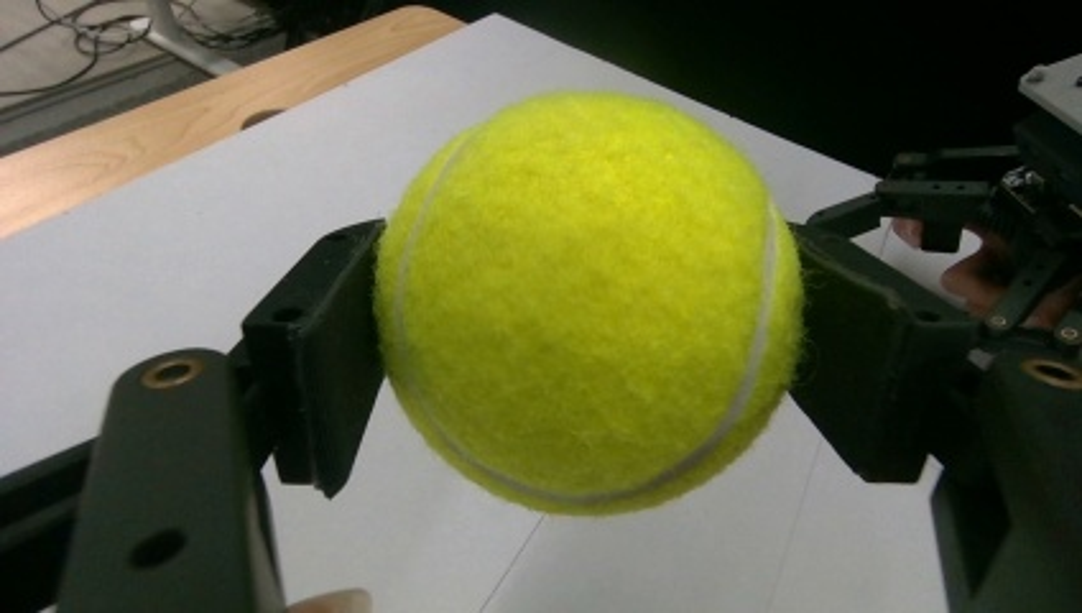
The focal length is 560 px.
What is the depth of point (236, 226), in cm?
31.0
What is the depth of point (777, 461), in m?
0.26
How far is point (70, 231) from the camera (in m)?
0.29
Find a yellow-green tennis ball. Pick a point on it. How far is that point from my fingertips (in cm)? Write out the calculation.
Where the fingertips would meet: at (565, 282), depth ≈ 10.8 cm
Yellow-green tennis ball: at (588, 272), depth ≈ 7.6 cm
Ahead = object depth − fingertip depth = 7.6 − 10.8 = -3.2 cm
Right of the fingertips ≈ 0.2 cm
Down from the fingertips ≈ 0.0 cm
Distance = √(ahead² + right² + down²) = √((-3.2)² + 0.2² + 0.0²) = 3.2 cm
